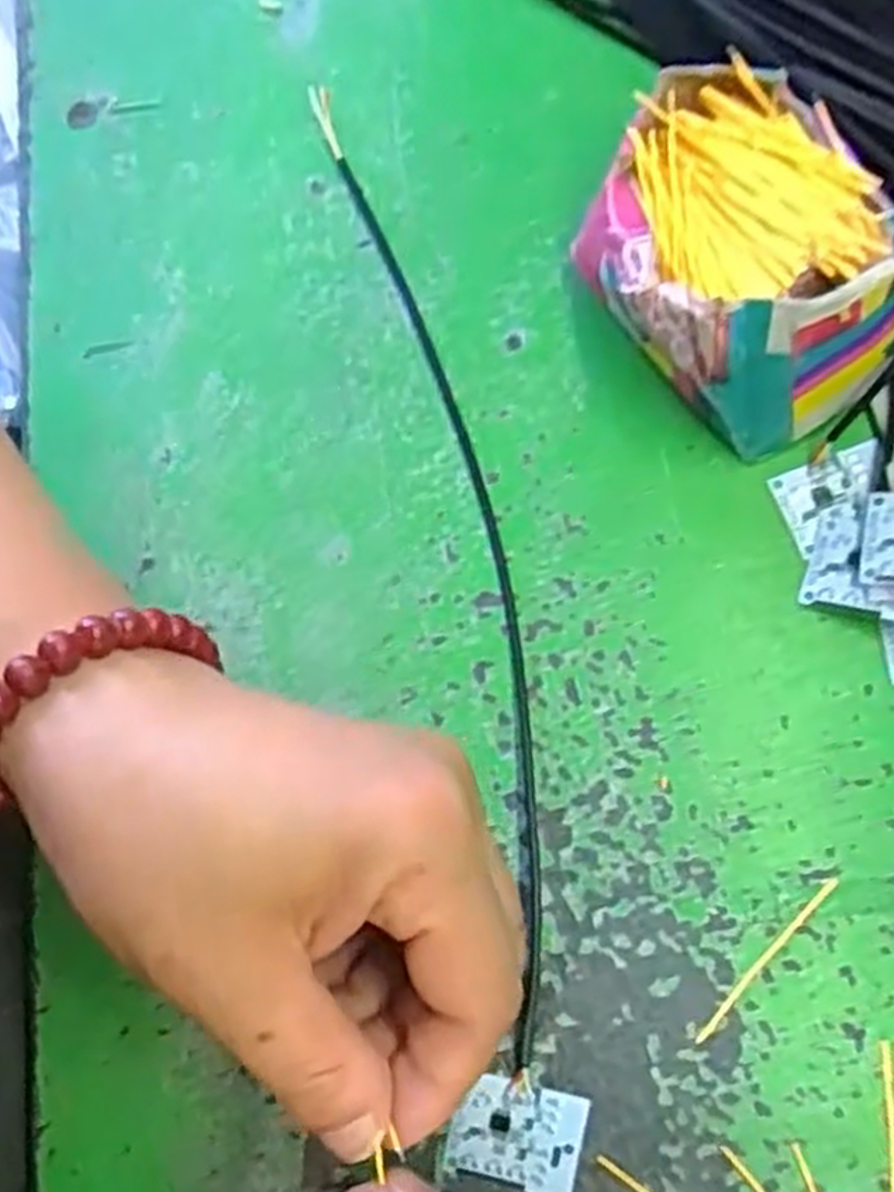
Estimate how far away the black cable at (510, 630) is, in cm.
29.5
